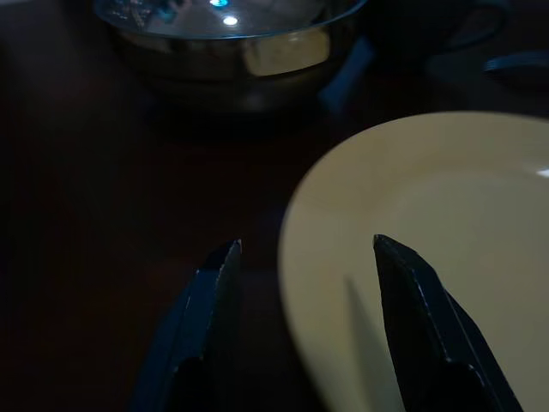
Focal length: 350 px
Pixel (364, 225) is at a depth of 17 centimeters.
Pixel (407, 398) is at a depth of 8 centimeters.
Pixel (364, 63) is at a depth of 32 centimeters.
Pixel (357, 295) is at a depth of 14 centimeters.
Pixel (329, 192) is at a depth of 17 centimeters.
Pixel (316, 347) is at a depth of 11 centimeters.
